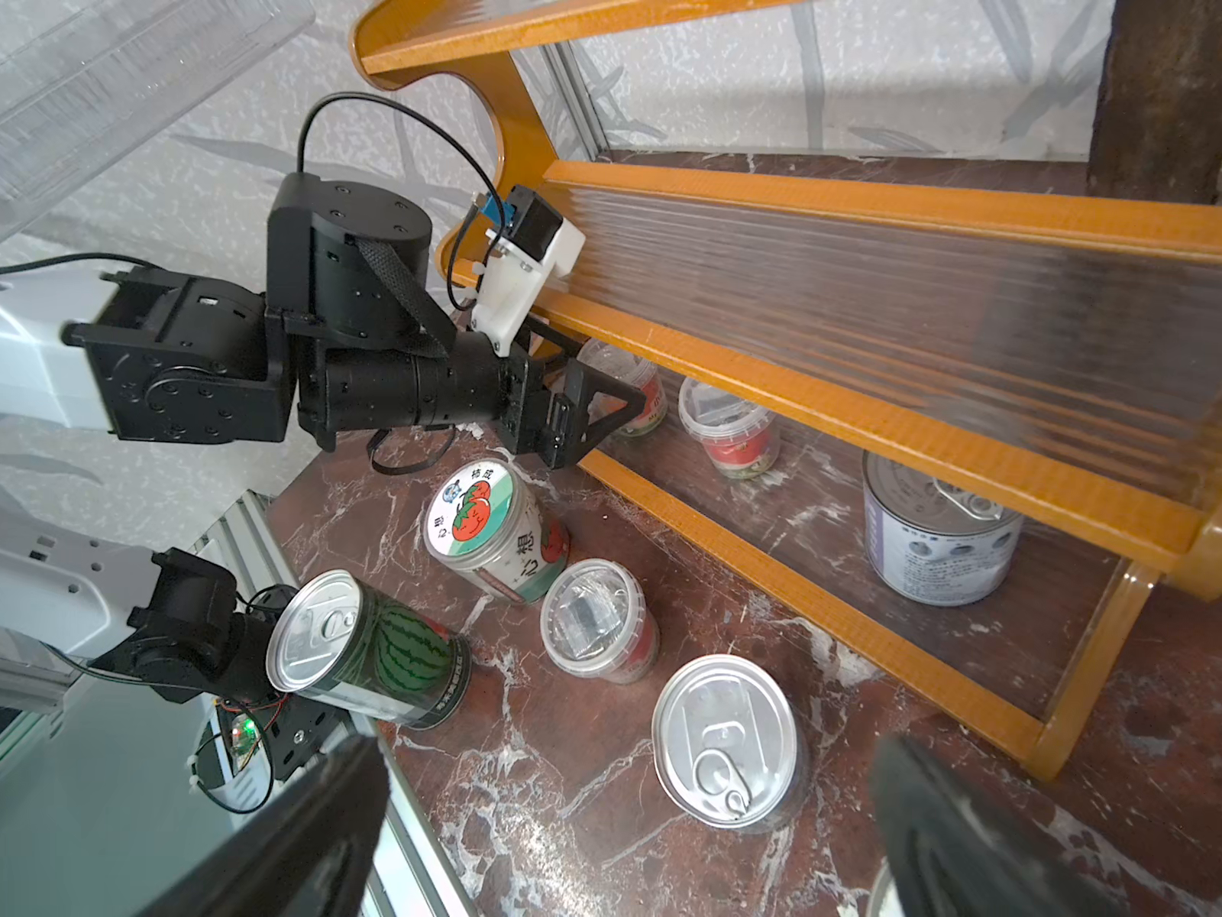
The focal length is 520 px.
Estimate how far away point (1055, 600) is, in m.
0.29
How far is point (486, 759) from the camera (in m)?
0.37
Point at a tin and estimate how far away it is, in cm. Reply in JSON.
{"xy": [941, 536], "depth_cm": 23.8}
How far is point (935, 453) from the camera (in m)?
0.19
